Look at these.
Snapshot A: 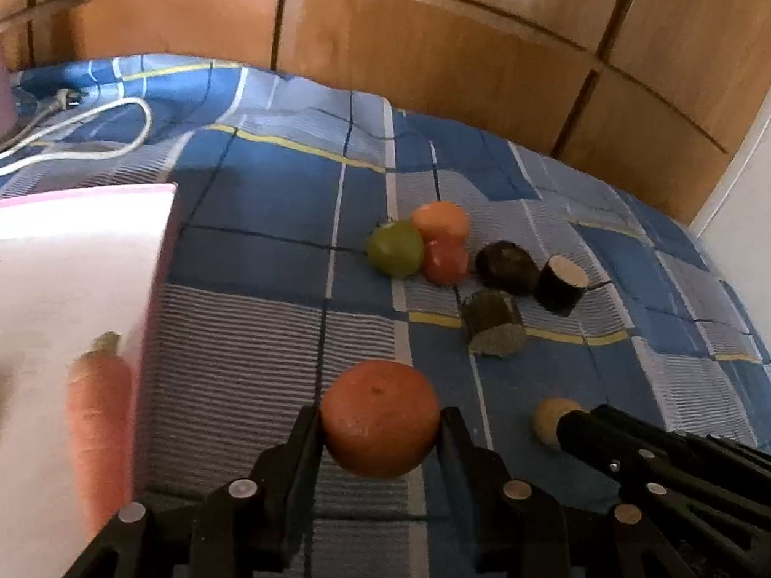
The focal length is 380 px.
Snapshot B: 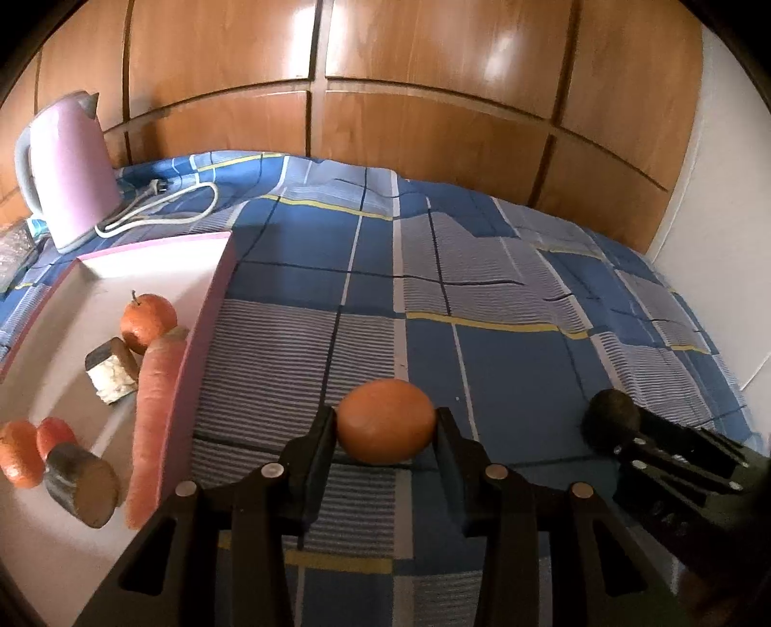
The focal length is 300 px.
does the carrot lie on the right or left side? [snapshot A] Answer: left
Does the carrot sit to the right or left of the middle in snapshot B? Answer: left
